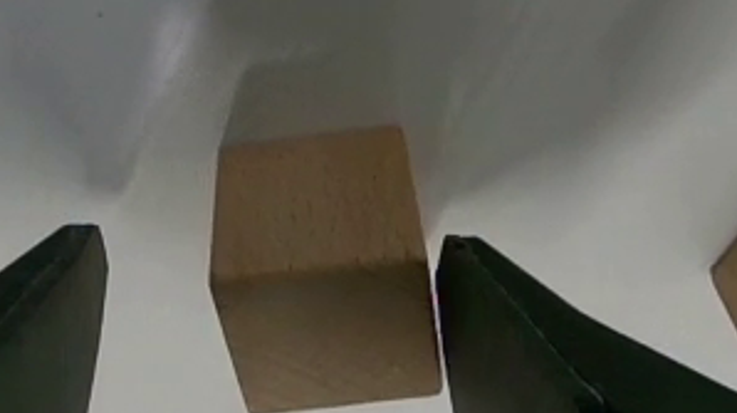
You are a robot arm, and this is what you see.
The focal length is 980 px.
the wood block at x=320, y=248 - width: 3 cm
